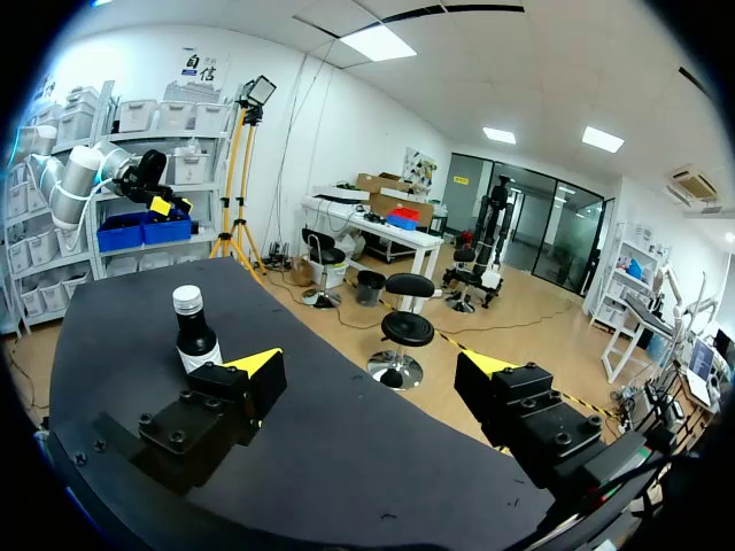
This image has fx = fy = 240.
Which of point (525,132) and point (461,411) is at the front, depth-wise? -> point (461,411)
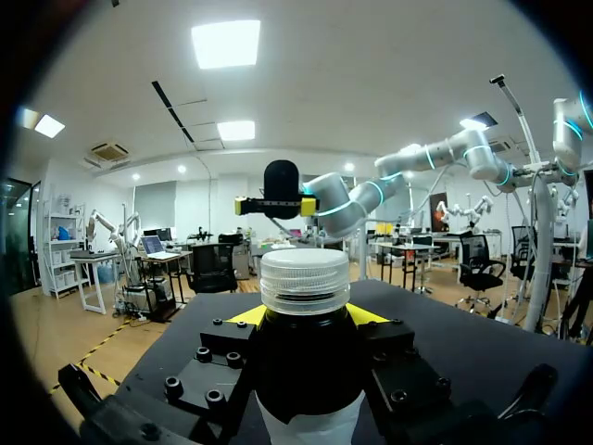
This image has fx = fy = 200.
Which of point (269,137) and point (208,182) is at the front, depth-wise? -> point (269,137)
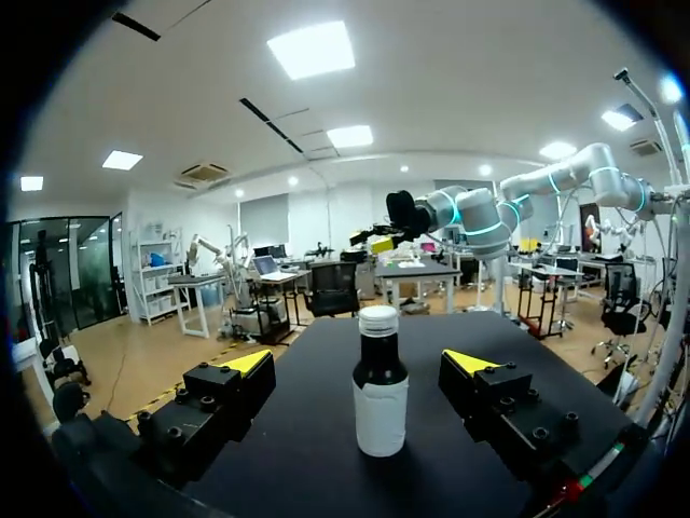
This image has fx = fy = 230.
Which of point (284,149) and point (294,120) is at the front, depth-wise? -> point (294,120)
